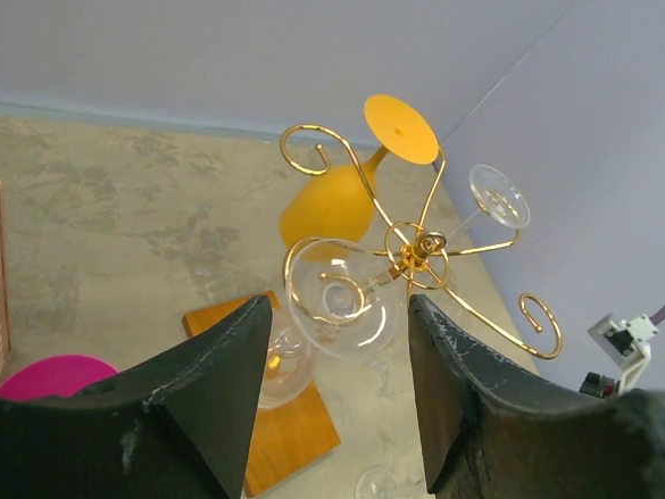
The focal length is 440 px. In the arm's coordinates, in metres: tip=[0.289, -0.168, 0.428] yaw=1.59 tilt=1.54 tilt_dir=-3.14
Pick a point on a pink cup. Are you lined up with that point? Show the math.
Pink cup: at (60, 374)
Where the gripper would land if lowered vertically: (132, 498)
Gap right in the picture ≈ -0.087 m
Gap up in the picture ≈ 0.046 m
Picture right, in the arm's axes = (cos(yaw), sin(yaw)) = (cos(1.59), sin(1.59)) = (-0.019, 1.000)
Picture up, in the arm's axes = (-sin(yaw), cos(yaw)) = (-1.000, -0.019)
Move = gap right * picture right + gap up * picture up = -0.087 * (-0.019, 1.000) + 0.046 * (-1.000, -0.019) = (-0.044, -0.088) m
Goal = tip + move = (0.289, -0.168) + (-0.044, -0.088) = (0.245, -0.256) m
Length of the move = sqrt((-0.044)^2 + (-0.088)^2) = 0.098 m
Lined up (within 0.02 m)? 0.098 >= 0.02, so no
